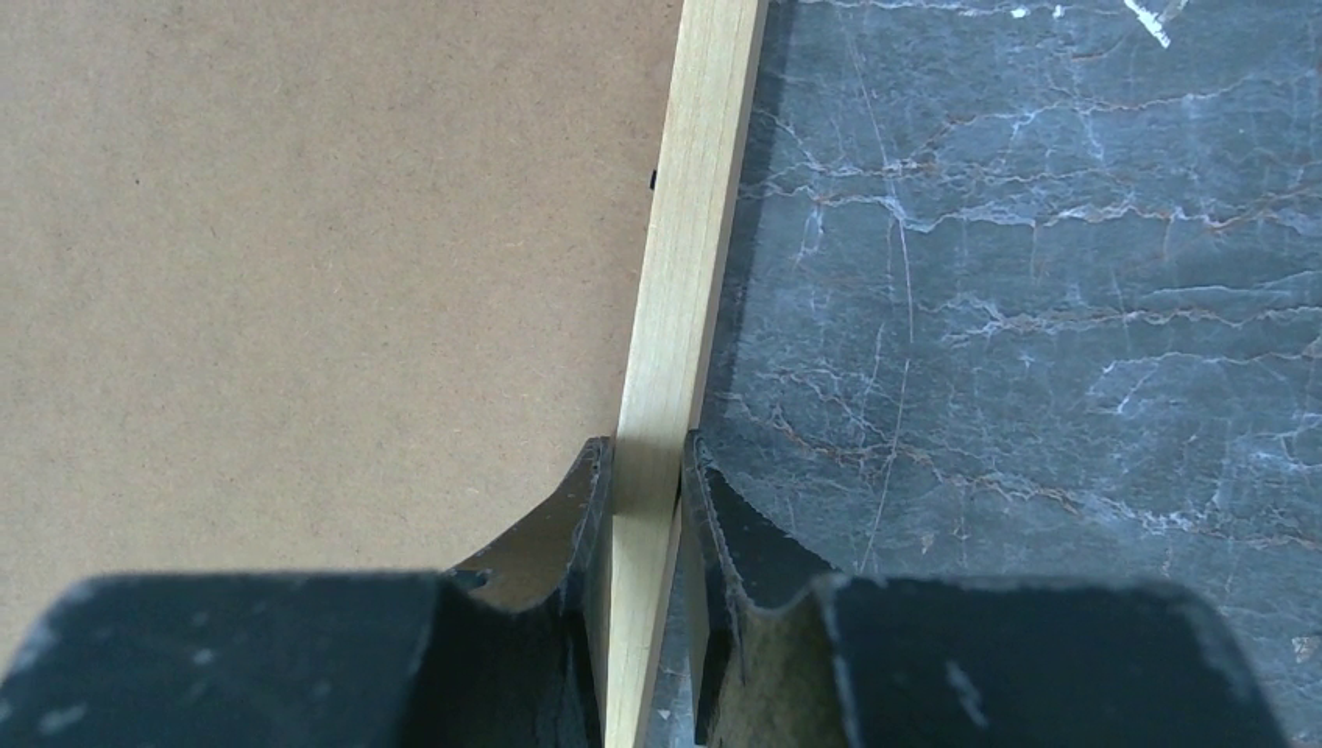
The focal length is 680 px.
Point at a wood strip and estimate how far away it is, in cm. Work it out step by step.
Position in the image: (717, 45)
Endpoints: (626, 364), (704, 376)
Apparent size = √((704 − 626)² + (376 − 364)²) = 79 px
True size ≈ 1.6 cm
Distance = focal length × true size ÷ apparent size = 680 × 1.6 ÷ 79 = 13.8 cm
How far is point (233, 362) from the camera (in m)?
0.177
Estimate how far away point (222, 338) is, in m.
0.177
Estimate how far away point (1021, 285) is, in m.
0.139
